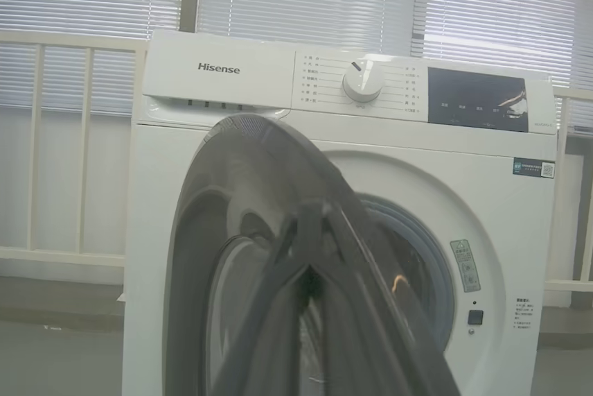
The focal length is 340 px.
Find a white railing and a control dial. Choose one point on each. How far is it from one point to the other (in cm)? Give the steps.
White railing: pixel (14, 38), depth ≈ 110.5 cm
Control dial: pixel (363, 81), depth ≈ 44.9 cm
Difference in the image plane ≈ 110.8 cm
Depth difference = 110.5 - 44.9 = 65.6 cm
Total distance = √(difference in the image plane² + depth difference²) = √(110.8² + 65.6²) = 128.8 cm
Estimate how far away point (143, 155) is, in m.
0.435
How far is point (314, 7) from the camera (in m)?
1.283
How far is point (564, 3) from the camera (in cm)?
132.6
